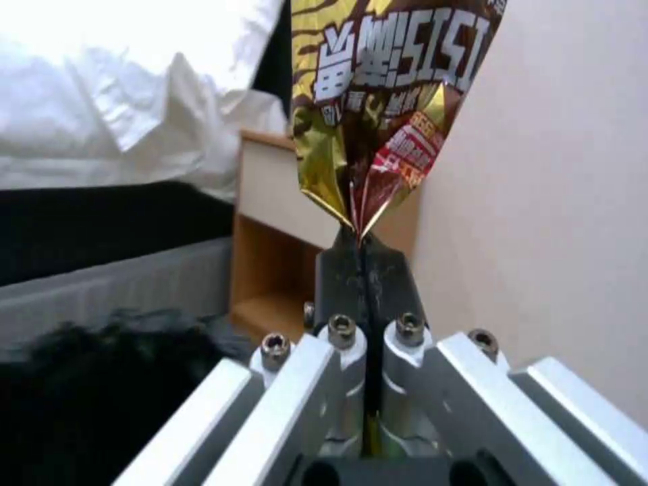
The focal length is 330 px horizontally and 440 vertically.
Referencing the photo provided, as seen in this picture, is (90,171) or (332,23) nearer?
(332,23)

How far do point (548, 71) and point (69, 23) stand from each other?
0.997 meters

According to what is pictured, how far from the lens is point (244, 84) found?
950mm

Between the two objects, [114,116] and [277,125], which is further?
[277,125]

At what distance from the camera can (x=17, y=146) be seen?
532 millimetres

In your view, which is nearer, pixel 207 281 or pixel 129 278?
pixel 129 278

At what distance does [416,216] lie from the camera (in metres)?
0.939

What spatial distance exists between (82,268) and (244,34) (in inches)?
25.81

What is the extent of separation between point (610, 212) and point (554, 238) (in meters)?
0.110

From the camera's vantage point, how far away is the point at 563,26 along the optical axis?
736 mm

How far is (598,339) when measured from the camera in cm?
75.0

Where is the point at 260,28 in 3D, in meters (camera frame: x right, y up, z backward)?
(-0.200, 0.508, -1.026)

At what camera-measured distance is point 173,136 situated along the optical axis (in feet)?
2.229

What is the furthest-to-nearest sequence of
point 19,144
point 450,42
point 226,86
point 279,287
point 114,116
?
point 279,287 > point 226,86 > point 114,116 > point 19,144 > point 450,42

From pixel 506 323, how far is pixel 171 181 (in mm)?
893

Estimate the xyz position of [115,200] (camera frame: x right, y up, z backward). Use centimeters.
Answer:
(-44.6, 7.0, -69.4)

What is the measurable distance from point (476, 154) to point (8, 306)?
1030 mm

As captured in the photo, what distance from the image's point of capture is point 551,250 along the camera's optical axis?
2.581 ft

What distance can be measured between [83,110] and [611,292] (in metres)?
1.119

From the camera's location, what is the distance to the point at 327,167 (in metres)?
0.136

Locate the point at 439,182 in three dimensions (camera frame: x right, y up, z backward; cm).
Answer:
(32.4, 13.0, -92.3)

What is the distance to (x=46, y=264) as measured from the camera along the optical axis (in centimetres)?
62.1

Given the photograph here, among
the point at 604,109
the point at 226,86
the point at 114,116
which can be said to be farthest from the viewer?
the point at 226,86
